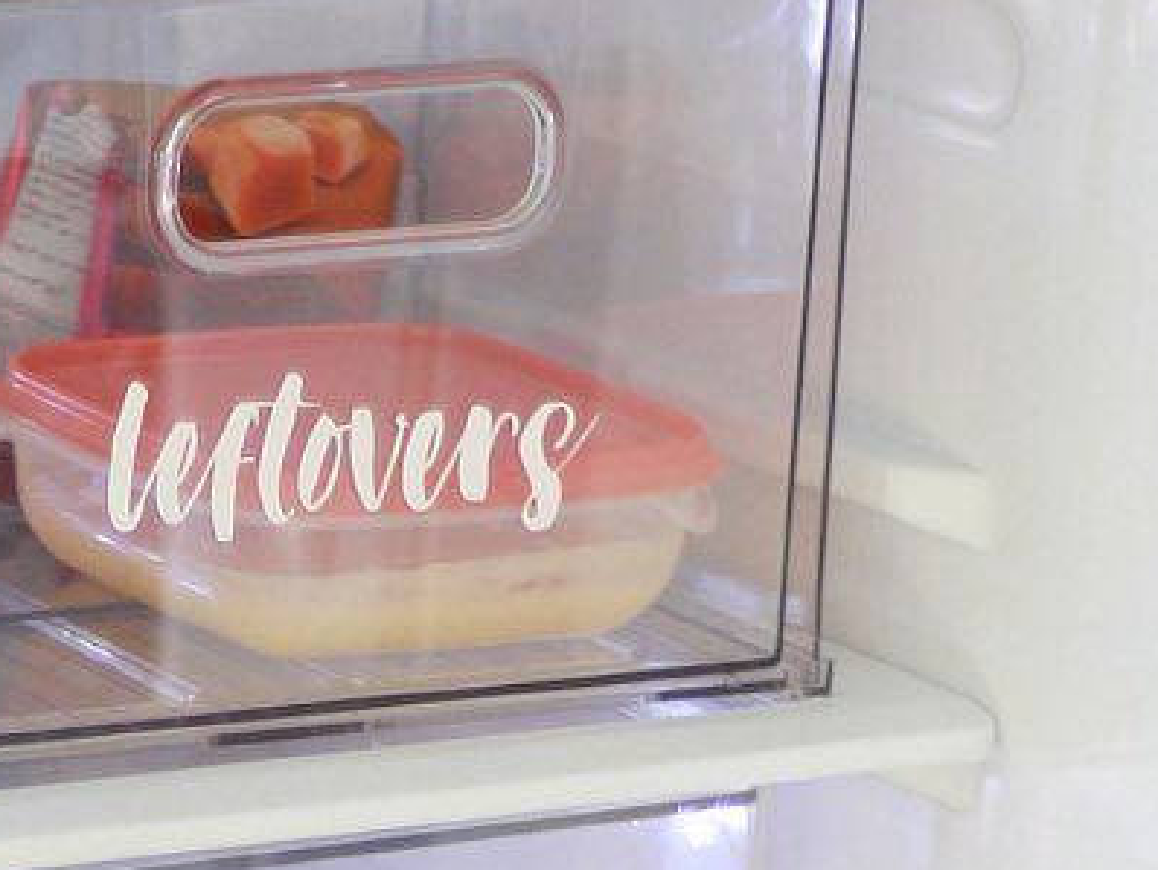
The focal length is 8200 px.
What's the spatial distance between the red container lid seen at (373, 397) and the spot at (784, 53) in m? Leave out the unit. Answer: 0.11
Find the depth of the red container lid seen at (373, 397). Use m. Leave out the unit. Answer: 1.53
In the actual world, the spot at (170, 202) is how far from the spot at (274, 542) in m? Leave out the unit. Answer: 0.07
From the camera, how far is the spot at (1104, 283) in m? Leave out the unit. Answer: 1.55
